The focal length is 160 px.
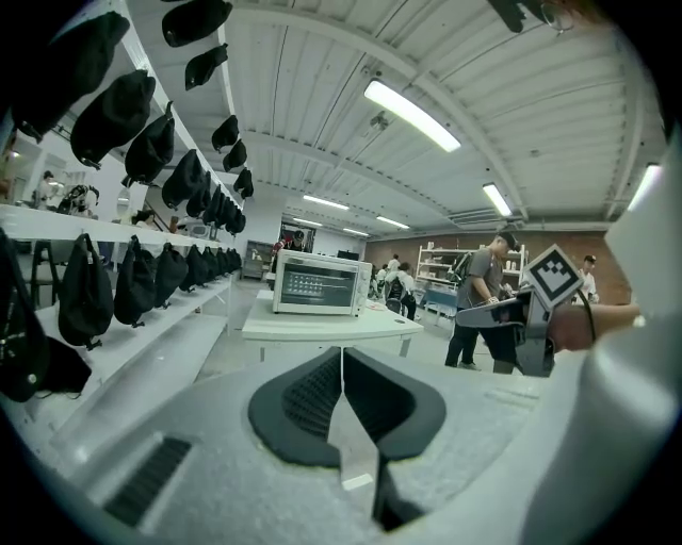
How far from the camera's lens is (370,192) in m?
3.677

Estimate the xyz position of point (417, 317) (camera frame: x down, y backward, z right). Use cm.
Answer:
(109.9, -338.1, 176.1)

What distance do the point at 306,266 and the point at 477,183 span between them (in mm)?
3507

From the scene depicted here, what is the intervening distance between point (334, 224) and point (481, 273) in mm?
4433

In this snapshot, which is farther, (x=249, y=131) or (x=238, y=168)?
(x=249, y=131)

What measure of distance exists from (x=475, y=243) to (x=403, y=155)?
10.366 ft

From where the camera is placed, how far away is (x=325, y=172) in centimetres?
311.4

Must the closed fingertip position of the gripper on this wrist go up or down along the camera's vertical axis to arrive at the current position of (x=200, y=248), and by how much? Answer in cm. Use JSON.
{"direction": "up", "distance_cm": 18.5}

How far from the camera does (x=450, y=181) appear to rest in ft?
8.177

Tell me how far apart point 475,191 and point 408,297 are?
2.575 m

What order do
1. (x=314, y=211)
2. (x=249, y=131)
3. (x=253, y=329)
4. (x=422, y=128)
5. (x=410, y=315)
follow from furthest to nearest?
(x=314, y=211) > (x=410, y=315) > (x=249, y=131) > (x=422, y=128) > (x=253, y=329)

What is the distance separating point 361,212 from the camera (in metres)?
4.787

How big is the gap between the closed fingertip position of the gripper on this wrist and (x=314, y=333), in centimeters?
45.6

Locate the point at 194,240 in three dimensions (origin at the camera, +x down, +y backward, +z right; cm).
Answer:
(-16.6, -71.3, -81.1)

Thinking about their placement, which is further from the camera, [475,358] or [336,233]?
[336,233]

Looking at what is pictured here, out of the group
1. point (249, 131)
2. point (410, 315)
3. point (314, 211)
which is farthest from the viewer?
point (314, 211)

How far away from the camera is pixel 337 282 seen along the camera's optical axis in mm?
717

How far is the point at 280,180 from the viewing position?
3.625 metres

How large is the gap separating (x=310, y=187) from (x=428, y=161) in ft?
9.471

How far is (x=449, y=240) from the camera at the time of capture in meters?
4.205

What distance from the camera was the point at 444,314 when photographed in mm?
3554

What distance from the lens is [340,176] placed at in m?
3.176

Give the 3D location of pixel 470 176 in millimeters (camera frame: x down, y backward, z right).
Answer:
(-1642, -2123, 2287)

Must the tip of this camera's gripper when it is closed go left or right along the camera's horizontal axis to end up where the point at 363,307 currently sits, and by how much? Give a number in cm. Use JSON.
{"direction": "right", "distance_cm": 10.8}

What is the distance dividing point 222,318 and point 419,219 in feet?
18.065

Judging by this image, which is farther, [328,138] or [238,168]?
[328,138]

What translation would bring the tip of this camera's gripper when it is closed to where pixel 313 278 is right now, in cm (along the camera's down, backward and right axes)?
(-1.6, -56.8, -11.8)
